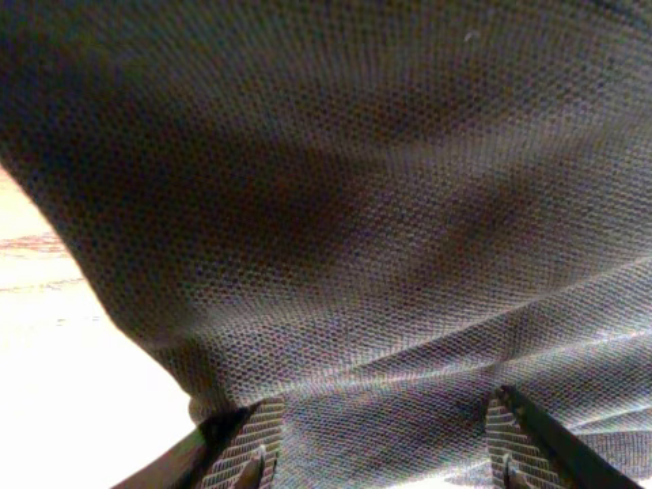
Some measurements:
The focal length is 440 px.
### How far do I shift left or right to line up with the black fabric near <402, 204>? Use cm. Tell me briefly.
0.3 centimeters right, more or less.

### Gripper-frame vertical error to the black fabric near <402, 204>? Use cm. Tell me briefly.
It's 5.0 centimeters up.

